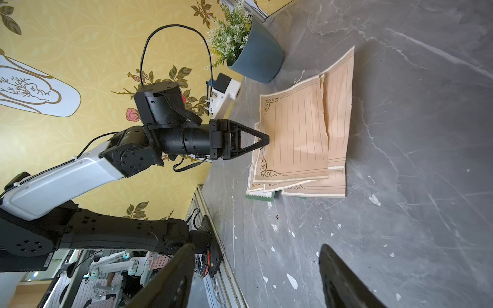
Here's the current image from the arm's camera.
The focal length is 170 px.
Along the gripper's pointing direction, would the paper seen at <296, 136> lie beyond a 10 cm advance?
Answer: Yes
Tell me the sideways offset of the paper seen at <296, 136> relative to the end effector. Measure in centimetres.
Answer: 8.3 cm to the right
